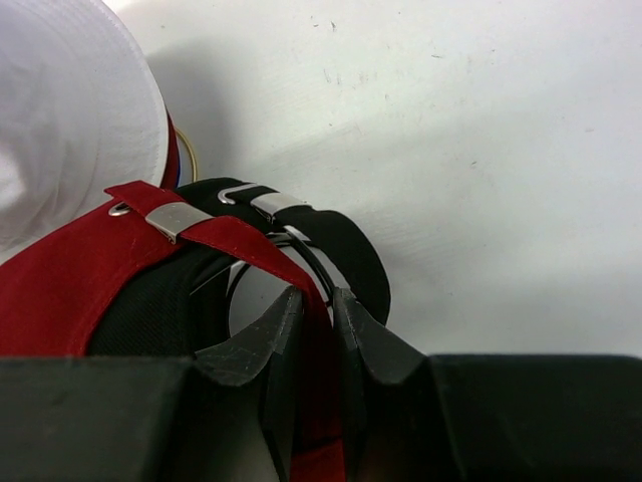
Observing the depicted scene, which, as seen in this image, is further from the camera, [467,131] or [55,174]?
[467,131]

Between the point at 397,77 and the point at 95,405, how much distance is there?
372 millimetres

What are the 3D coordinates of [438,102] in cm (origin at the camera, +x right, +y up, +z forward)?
(10.4, 11.9, 34.2)

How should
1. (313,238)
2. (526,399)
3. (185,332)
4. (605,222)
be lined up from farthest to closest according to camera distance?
(605,222) → (313,238) → (185,332) → (526,399)

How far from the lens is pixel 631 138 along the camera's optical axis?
0.299 m

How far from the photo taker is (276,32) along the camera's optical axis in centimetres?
39.5

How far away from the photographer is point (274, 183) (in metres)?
0.377

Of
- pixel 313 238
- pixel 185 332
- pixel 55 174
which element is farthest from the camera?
pixel 55 174

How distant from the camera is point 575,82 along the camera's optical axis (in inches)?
12.37

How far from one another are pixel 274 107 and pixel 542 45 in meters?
0.240

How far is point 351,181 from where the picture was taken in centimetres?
35.6

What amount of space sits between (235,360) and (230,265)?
0.214 feet

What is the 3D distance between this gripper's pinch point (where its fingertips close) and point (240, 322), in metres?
0.240

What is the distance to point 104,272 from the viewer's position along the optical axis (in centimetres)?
13.8

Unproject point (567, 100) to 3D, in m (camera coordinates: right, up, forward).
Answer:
(0.200, 0.112, 0.314)

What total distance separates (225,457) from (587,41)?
1.301 feet

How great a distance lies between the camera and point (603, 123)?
0.306 meters

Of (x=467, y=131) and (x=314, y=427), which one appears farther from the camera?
(x=467, y=131)

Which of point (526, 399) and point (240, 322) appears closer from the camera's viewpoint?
point (526, 399)

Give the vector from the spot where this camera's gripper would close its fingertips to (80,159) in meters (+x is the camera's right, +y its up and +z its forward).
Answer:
(-0.152, 0.071, 0.105)

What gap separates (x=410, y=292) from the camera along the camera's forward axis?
33.1cm

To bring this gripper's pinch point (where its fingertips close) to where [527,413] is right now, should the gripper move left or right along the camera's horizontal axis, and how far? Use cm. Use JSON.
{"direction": "right", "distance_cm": 1.9}

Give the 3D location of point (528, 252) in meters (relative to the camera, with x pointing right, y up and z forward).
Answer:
(0.165, -0.010, 0.310)

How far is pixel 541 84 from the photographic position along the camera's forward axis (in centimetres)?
32.1

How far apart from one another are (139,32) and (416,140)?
33.8 centimetres

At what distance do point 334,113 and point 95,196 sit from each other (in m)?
0.213

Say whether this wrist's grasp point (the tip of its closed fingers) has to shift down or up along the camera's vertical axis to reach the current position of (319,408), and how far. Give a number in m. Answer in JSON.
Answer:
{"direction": "down", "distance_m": 0.037}
